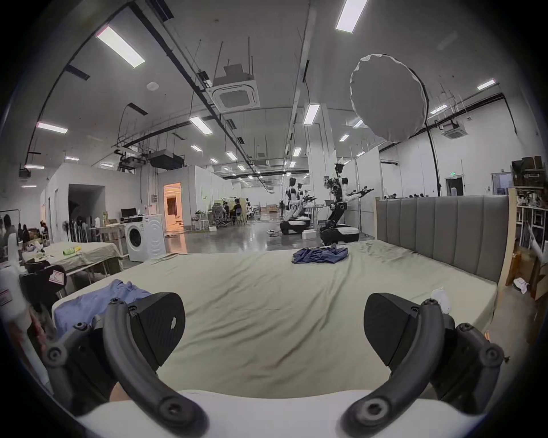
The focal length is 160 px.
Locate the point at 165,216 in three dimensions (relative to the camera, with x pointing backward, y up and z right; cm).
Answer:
(-690.9, 13.6, -535.9)

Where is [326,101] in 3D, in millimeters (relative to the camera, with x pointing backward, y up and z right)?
(-5579, 5099, 2289)

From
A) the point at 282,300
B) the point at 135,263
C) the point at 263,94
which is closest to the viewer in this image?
the point at 282,300

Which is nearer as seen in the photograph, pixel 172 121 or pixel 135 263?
pixel 135 263

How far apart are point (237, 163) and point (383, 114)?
8.131 metres

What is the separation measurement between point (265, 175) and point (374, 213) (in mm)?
7430

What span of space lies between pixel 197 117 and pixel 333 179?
3.889m

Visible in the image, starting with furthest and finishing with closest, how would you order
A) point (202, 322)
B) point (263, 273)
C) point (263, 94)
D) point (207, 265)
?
point (263, 94)
point (207, 265)
point (263, 273)
point (202, 322)

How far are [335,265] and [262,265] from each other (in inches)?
16.50

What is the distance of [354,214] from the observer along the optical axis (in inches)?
149.07

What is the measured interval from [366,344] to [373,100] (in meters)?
1.731

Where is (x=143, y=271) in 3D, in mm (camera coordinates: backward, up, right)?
(-814, -344, -859)

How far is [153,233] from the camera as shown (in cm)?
249.4

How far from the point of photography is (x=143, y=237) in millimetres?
2245

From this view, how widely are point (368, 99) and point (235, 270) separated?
1804 mm

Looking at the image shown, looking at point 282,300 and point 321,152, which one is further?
point 321,152

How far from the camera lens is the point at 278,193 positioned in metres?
8.354

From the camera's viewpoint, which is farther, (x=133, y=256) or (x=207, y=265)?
(x=133, y=256)

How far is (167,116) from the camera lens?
5.095 meters

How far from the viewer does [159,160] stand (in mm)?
5668

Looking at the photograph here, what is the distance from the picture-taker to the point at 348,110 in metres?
6.107

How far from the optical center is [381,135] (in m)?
1.231

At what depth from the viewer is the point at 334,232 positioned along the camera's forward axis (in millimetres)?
2667
